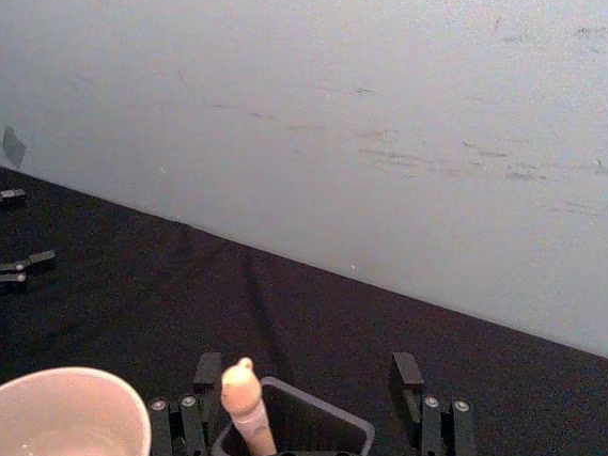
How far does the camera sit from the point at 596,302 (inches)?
16in.
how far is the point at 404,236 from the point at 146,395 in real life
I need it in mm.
302mm.
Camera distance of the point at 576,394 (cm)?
38cm.
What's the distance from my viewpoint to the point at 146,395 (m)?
0.35m.
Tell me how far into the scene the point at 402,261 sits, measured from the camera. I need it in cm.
48cm.
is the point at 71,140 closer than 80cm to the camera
Yes.
